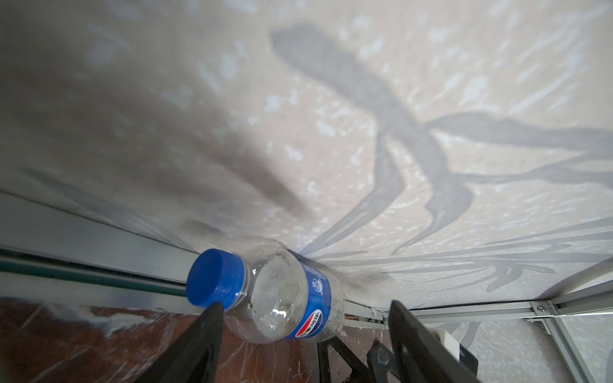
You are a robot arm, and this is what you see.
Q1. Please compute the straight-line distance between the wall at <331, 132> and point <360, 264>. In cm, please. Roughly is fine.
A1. Around 19 cm, point to point.

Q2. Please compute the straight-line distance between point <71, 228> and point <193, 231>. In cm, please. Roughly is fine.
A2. Around 6 cm, point to point.

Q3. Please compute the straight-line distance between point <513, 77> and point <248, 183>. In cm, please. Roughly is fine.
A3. Around 11 cm, point to point.

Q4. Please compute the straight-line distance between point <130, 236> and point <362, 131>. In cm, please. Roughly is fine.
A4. Around 15 cm, point to point.

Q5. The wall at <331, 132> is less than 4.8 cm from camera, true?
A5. No.

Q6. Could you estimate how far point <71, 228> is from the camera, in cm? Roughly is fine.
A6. 11 cm.

